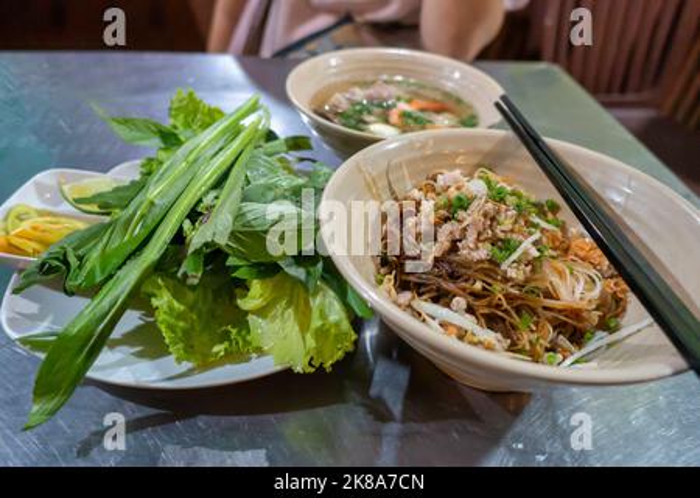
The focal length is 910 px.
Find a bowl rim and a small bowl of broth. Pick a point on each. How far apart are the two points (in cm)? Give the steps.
Bowl rim: pixel (473, 350), depth ≈ 46.7 cm
Small bowl of broth: pixel (389, 95), depth ≈ 78.9 cm
Offset across the image ≈ 18.7 cm
Depth offset = 78.9 − 46.7 = 32.2 cm
Distance = √(offset across the image² + depth offset²) = √(18.7² + 32.2²) = 37.2 cm
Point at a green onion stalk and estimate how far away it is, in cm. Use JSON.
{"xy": [128, 277], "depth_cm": 52.8}
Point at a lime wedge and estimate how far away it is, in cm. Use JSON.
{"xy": [87, 192], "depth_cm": 65.2}
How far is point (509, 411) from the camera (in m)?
0.559
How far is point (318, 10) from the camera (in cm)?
101.5
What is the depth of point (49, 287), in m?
0.583
